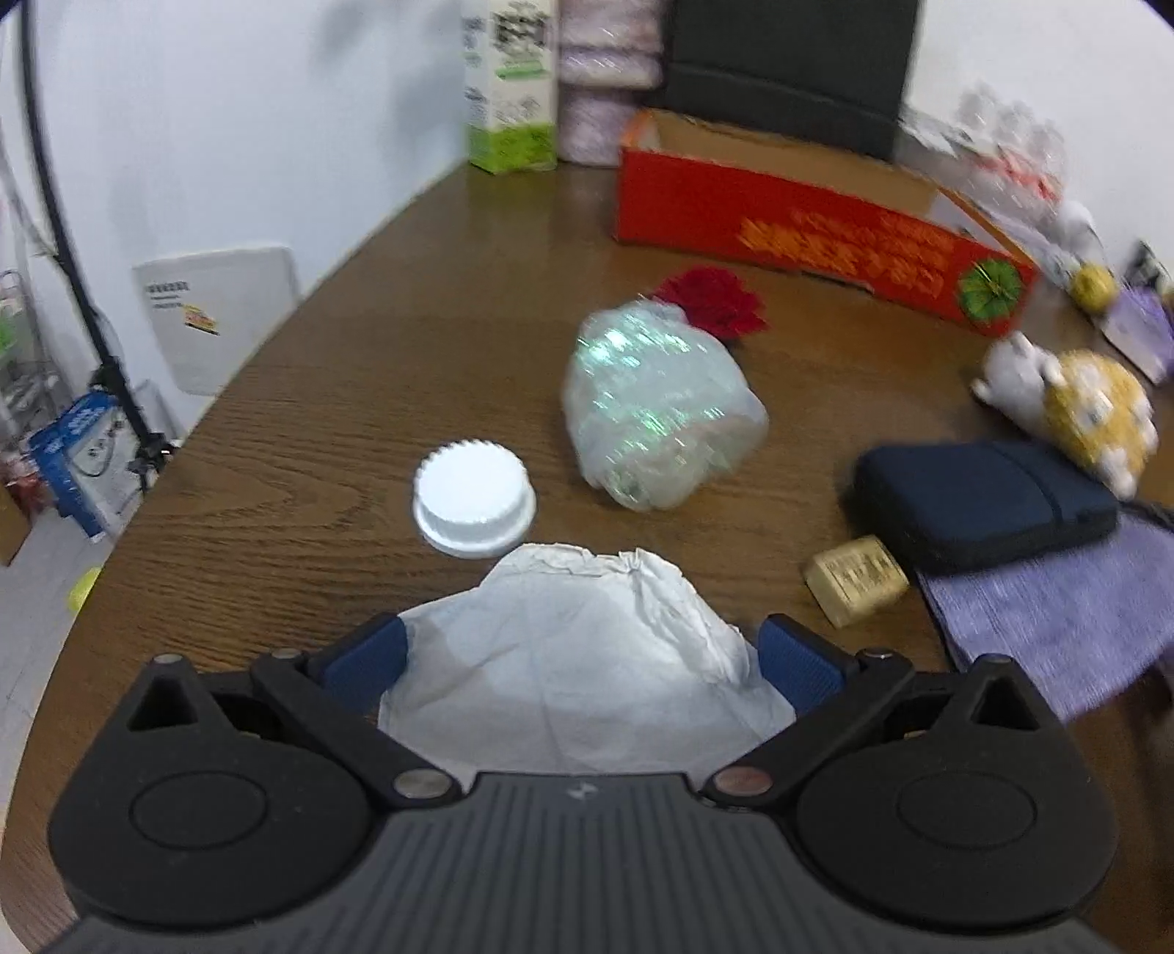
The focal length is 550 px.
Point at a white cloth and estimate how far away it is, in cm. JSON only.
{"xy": [577, 664], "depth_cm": 13.5}
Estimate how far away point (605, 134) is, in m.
0.492
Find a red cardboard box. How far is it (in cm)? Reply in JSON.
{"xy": [768, 200], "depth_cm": 31.1}
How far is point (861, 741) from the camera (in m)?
0.071
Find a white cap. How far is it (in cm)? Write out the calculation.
Pixel: (475, 501)
Edge pixels: (414, 499), (535, 499)
Apparent size = 535 - 414 = 121 px
Actual size ≈ 4.0 cm
Depth = focal length × actual size / apparent size = 550 × 4.0 / 121 = 18.2 cm
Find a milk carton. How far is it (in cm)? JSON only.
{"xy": [511, 48], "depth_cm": 39.0}
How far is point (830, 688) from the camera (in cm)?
9.9
